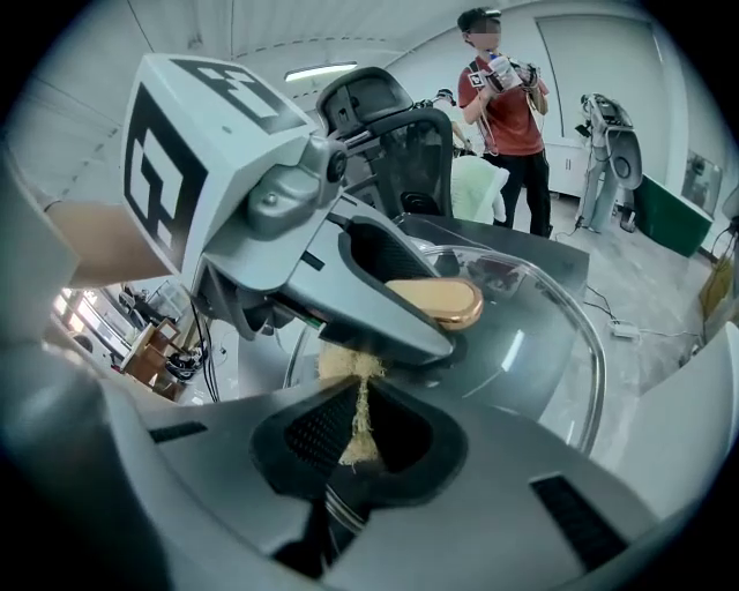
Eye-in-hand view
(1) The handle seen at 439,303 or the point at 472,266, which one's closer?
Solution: handle seen at 439,303
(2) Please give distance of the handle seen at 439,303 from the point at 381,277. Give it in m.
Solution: 0.052
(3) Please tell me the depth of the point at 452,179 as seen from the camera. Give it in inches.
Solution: 24.8
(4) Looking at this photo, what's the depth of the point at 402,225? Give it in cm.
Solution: 37.7
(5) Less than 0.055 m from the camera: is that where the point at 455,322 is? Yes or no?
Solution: No
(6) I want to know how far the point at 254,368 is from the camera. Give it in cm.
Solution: 21.5
